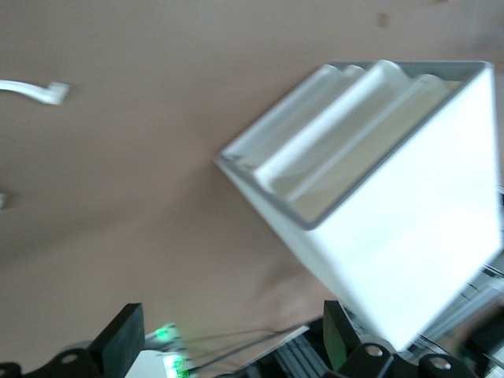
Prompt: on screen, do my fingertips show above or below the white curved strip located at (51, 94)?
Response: below

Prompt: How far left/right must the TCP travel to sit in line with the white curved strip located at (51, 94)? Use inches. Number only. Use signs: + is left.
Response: 10.0

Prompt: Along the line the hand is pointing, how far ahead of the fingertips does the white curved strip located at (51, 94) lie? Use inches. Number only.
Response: 9.6

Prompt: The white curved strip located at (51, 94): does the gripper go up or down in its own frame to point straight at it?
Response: up

